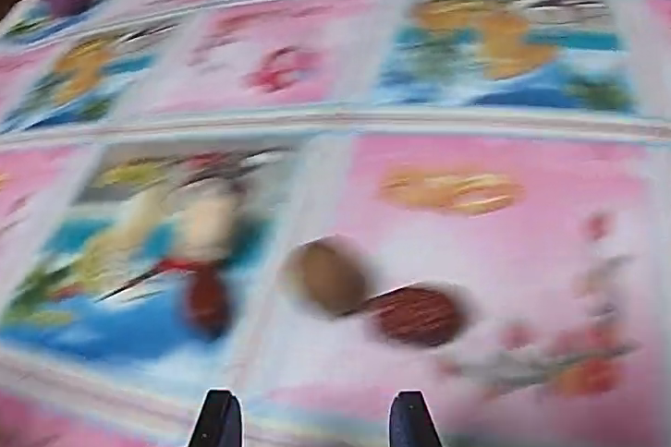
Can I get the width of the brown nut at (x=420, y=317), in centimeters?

Approximately 1.8 centimeters

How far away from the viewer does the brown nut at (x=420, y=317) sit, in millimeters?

Approximately 169 millimeters

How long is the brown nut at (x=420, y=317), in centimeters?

Approximately 2.9 centimeters

